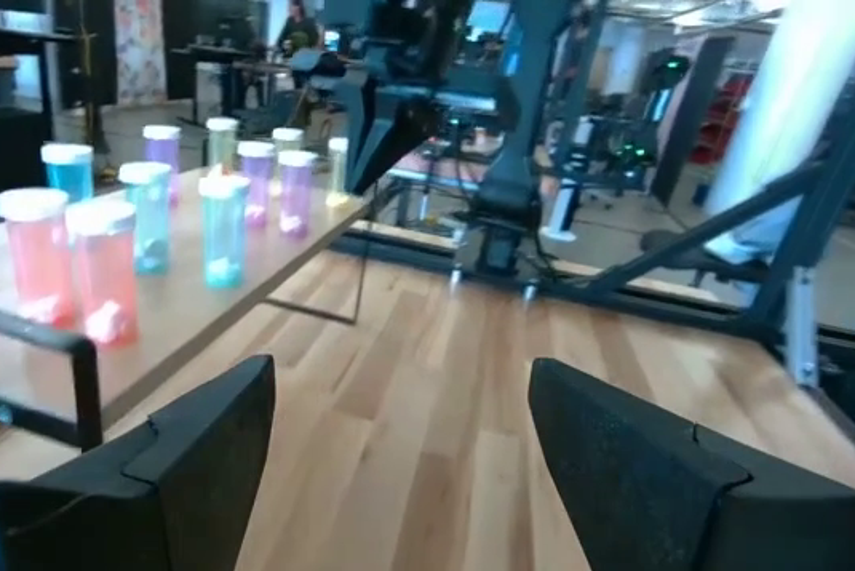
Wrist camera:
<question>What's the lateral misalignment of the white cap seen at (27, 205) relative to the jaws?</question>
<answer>Left: 0.154m.</answer>
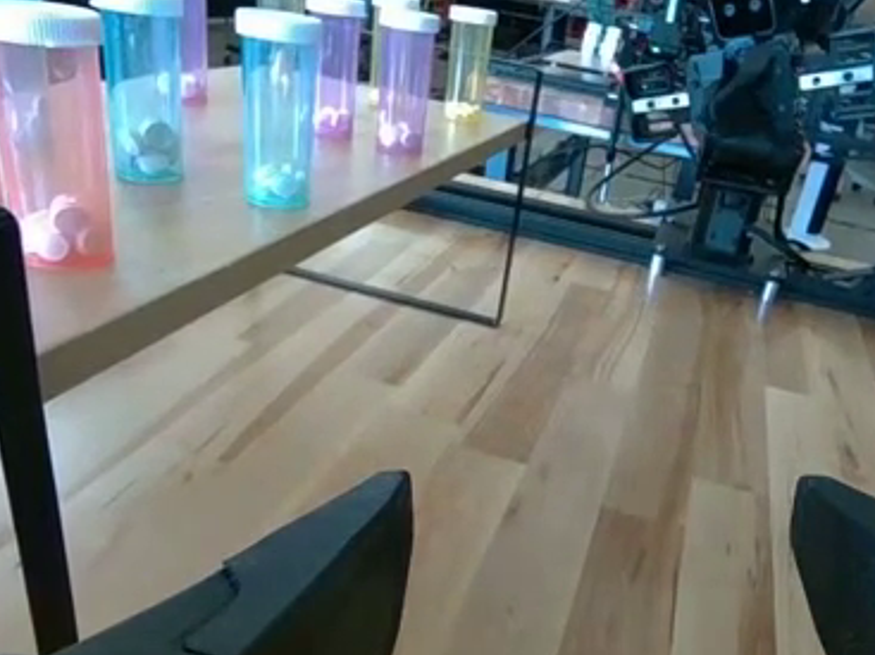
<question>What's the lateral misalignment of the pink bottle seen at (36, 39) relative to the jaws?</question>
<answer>Left: 0.123m.</answer>
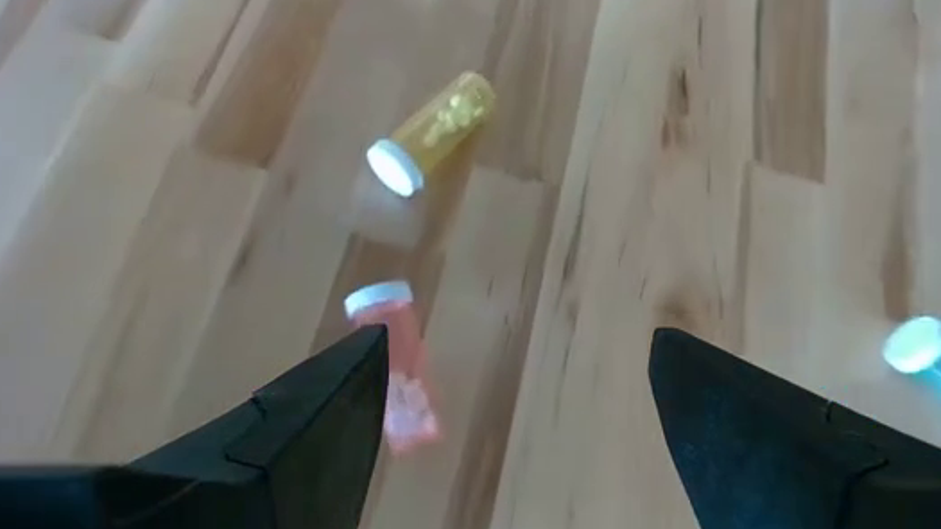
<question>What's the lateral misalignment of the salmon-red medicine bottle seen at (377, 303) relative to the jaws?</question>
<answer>Left: 0.053m.</answer>
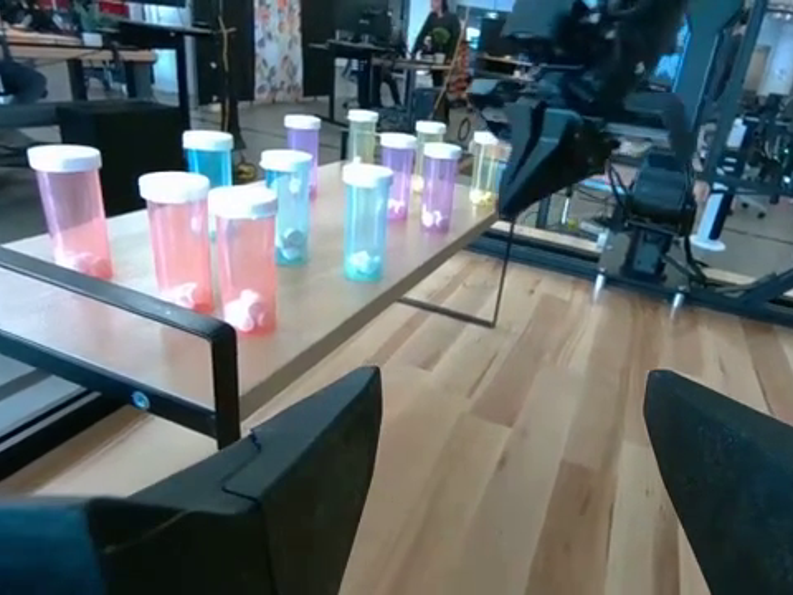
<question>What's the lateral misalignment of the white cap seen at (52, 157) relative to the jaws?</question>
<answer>Left: 0.197m.</answer>
